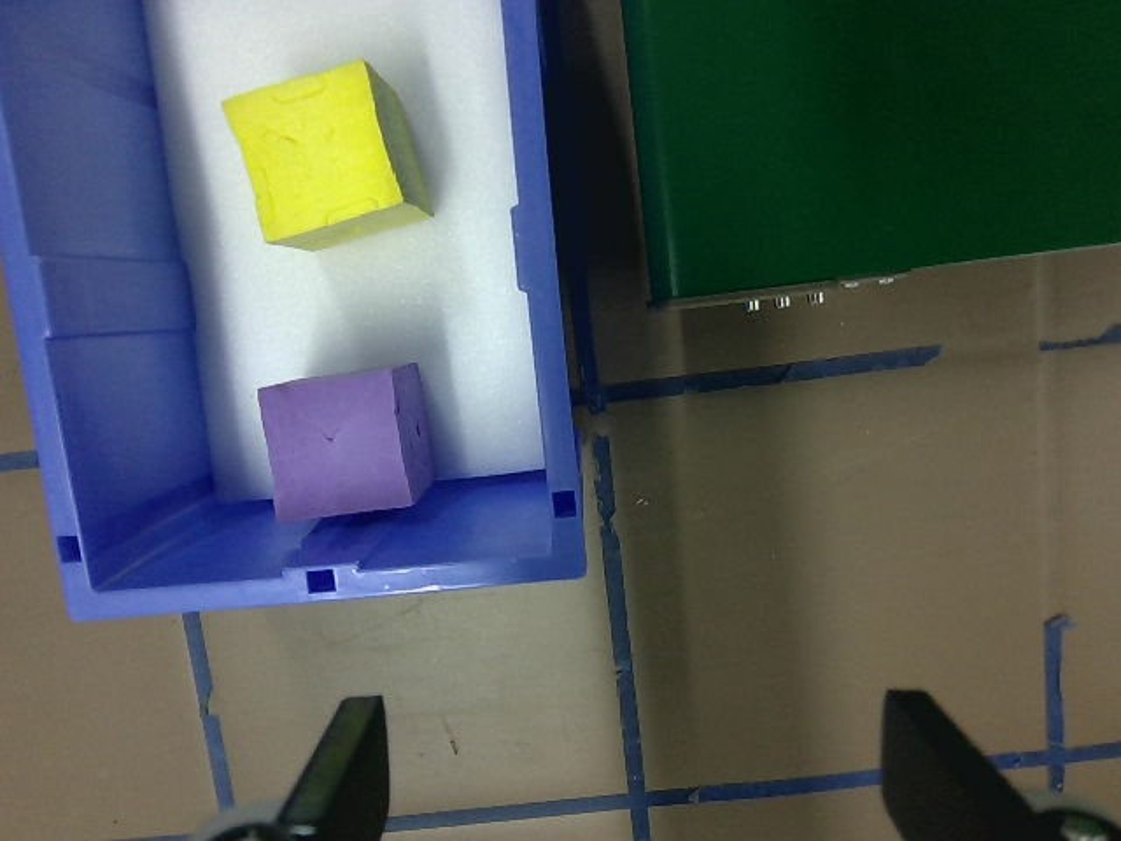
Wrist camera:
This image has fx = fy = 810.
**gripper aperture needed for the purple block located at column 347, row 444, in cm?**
Just about 7.2 cm.

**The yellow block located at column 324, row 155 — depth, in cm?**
Around 32.8 cm.

